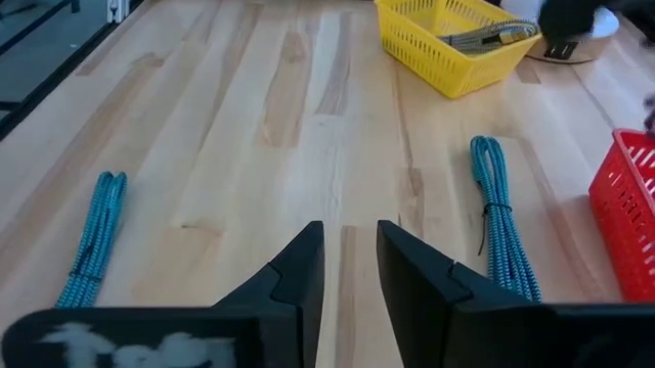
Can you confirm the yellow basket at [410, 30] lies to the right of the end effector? yes
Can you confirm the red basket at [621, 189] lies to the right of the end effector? yes
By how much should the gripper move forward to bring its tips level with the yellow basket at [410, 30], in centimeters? 29.0cm
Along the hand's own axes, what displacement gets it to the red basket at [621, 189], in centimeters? right by 19.5cm; down by 2.9cm; forward by 11.6cm
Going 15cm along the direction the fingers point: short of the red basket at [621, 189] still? no
